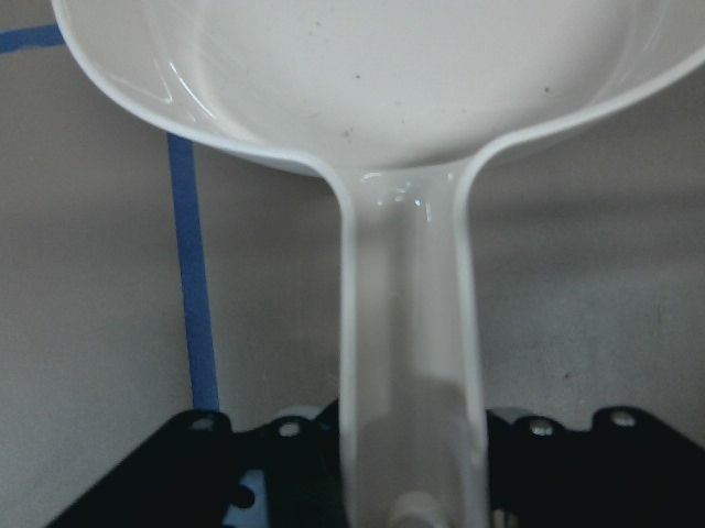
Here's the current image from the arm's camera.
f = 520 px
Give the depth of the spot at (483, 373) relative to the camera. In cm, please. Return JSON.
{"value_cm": 19.4}
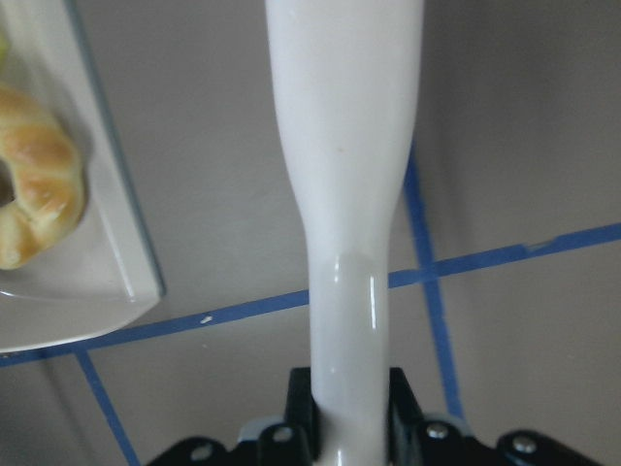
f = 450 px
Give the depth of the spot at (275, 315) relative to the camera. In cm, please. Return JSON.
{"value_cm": 28.3}
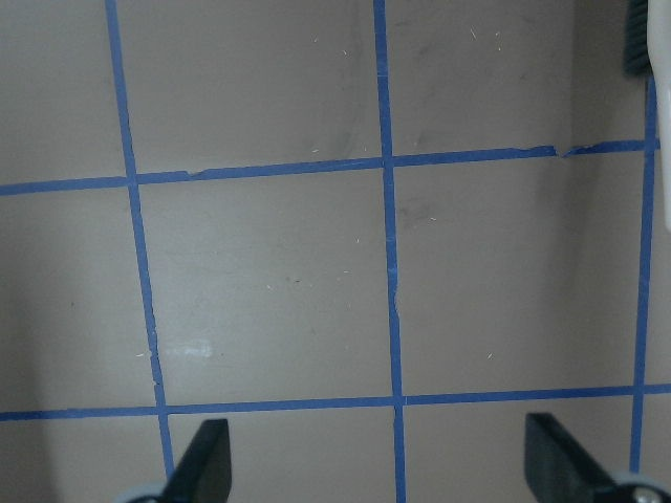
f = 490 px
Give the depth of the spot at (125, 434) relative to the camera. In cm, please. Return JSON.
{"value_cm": 51.3}
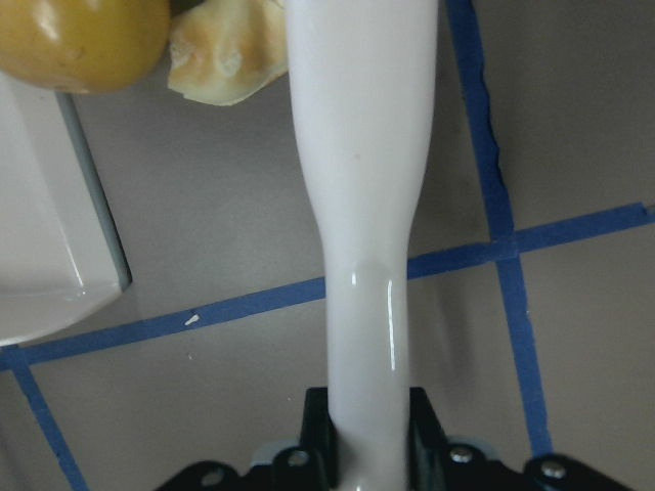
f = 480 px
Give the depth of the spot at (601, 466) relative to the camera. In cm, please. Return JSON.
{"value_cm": 22.1}
